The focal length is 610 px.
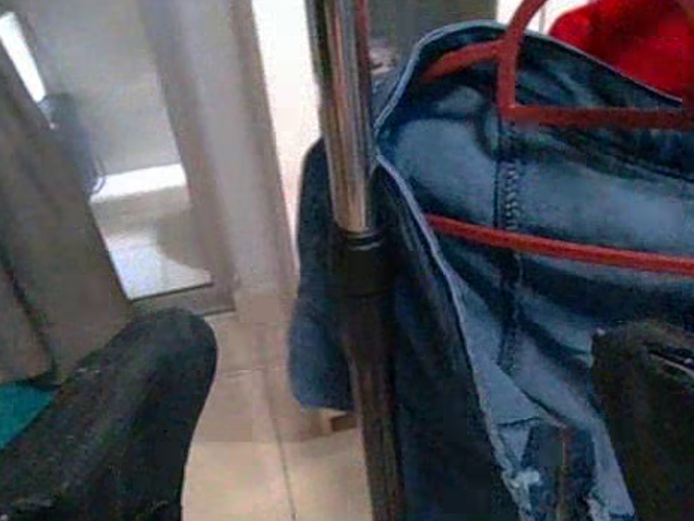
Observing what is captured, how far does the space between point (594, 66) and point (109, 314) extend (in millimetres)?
1074

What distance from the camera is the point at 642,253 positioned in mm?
261

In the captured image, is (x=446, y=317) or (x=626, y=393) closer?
(x=626, y=393)

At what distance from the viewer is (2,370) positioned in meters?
1.12

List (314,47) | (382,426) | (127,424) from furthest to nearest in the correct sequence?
1. (382,426)
2. (314,47)
3. (127,424)

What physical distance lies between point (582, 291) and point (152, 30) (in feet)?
3.25

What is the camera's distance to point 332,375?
0.38 meters

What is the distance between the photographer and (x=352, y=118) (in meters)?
0.25

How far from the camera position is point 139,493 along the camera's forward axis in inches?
2.85

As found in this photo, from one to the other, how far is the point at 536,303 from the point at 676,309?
6.4cm

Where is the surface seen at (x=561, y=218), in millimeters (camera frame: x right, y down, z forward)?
(97, -19, 276)

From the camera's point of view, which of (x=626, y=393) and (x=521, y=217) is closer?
(x=626, y=393)

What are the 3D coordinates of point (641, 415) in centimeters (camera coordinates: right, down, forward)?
(4.2, 2.2, 8.5)

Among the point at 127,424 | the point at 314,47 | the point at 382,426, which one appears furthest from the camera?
the point at 382,426

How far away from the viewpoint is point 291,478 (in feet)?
3.33

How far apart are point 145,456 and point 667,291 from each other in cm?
25.8

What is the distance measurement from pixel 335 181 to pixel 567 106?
0.11 metres

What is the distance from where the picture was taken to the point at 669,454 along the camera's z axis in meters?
0.08

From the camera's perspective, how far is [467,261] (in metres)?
0.31

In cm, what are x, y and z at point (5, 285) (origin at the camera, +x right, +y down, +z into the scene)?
(-59.3, 4.5, 105.6)

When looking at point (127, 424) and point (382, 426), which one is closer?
point (127, 424)

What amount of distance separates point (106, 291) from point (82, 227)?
0.14 meters

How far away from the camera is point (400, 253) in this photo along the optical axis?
277mm
